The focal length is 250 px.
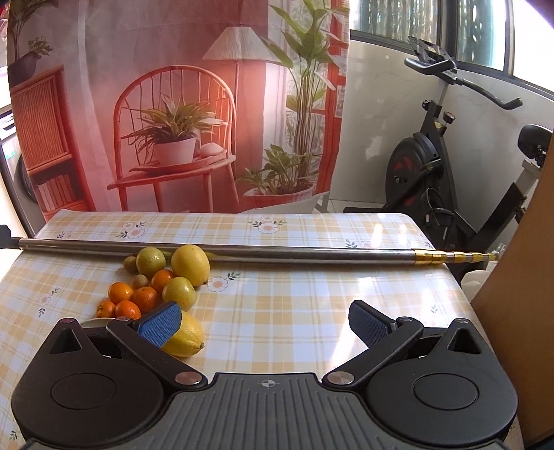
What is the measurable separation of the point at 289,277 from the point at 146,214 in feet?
1.150

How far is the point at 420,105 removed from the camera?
111.7 centimetres

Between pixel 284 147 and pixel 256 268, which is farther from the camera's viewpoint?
pixel 284 147

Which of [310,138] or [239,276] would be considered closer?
[239,276]

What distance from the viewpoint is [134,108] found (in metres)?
0.627

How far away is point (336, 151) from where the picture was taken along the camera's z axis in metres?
1.089

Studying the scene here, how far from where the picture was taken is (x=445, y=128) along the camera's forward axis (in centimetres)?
78.8

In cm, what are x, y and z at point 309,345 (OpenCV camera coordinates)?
(5.5, 12.7, 29.9)

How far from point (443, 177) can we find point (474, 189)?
27.5 centimetres

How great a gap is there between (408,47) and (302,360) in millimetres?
1616

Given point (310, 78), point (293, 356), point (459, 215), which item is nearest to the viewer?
point (293, 356)

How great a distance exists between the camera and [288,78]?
0.793 meters

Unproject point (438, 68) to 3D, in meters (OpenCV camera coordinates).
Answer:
(0.531, -0.531, 0.521)

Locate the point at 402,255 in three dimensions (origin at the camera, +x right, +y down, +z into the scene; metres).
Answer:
(0.233, 0.023, 0.394)

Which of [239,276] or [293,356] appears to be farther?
[239,276]

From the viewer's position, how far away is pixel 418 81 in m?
1.035

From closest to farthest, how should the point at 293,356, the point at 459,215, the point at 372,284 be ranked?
the point at 293,356 → the point at 372,284 → the point at 459,215

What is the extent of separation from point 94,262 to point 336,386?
478 mm

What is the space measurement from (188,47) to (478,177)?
4.179 ft

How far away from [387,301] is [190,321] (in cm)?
27.5

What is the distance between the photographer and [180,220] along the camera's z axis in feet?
1.691

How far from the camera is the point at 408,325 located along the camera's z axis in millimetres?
79

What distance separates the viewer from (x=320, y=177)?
1142mm
